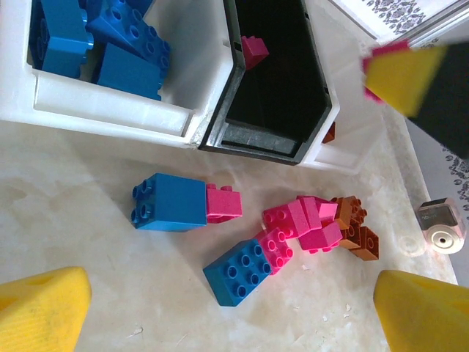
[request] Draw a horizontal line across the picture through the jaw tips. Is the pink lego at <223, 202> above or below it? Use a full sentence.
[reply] In the picture, the pink lego at <223, 202> is above the jaw tips.
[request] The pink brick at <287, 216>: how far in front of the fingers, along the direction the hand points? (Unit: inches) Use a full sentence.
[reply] The fingertips would draw even with the pink brick at <287, 216> after a forward move of 5.9 inches.
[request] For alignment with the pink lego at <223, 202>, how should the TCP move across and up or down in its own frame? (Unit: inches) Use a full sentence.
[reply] The alignment correction needed for the pink lego at <223, 202> in the tool frame is 0.2 inches to the left and 1.5 inches down.
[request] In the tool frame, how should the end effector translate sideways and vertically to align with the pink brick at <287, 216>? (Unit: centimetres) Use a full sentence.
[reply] Aligning the claw with the pink brick at <287, 216> in gripper coordinates takes 5.0 centimetres to the right and 7.4 centimetres down.
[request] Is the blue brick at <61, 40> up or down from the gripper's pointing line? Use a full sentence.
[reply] For pointing at the blue brick at <61, 40>, the required vertical shift in the end effector's frame is up.
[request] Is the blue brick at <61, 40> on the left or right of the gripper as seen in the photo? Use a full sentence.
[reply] Horizontally, the blue brick at <61, 40> is offset from the gripper to the left.
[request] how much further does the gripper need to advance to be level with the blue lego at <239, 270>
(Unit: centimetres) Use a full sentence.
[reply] Looking down the gripper's axis, the fingertips are behind the blue lego at <239, 270> by 9.6 centimetres.
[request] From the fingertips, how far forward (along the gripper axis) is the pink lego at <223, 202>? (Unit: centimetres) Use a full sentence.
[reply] The axial distance from the jaws to the pink lego at <223, 202> is 11.5 centimetres.
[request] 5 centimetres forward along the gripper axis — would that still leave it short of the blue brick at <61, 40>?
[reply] Yep.
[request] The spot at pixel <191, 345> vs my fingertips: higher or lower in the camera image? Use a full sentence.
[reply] The spot at pixel <191, 345> is lower in the camera image.
